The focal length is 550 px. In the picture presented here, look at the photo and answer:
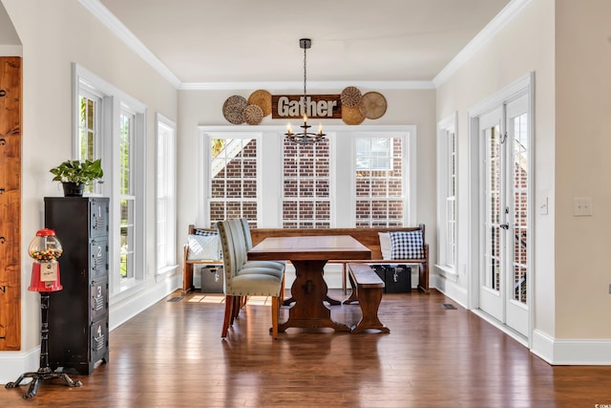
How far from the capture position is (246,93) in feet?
24.6

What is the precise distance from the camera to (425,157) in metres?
7.48

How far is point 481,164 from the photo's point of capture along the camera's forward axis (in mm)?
5703

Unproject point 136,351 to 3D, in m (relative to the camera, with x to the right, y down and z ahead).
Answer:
(-1.32, 1.15, 4.27)

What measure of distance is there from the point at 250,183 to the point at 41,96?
4.06 m

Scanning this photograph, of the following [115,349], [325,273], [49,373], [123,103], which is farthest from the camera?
[325,273]

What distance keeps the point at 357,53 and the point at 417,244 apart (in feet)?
8.52

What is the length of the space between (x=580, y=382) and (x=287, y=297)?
3.83 m

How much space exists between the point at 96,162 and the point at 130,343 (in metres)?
1.64

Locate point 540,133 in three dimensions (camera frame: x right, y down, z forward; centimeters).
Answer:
(176, -53, 408)

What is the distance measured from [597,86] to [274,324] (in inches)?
120

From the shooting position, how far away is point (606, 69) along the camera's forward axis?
151 inches

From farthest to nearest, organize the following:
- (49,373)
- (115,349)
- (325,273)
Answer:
(325,273) → (115,349) → (49,373)

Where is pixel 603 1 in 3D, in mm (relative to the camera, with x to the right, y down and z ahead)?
(2100, -1425, 3838)

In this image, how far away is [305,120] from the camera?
5504 mm

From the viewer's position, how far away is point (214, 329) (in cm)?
499

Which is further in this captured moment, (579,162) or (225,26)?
(225,26)

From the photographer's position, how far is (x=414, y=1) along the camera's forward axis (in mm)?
4492

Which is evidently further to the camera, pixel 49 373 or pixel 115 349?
pixel 115 349

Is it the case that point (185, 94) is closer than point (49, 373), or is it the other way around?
point (49, 373)

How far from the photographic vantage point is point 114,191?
509cm

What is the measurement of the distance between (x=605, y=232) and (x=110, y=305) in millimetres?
4087

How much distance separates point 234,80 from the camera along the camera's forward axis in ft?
23.8
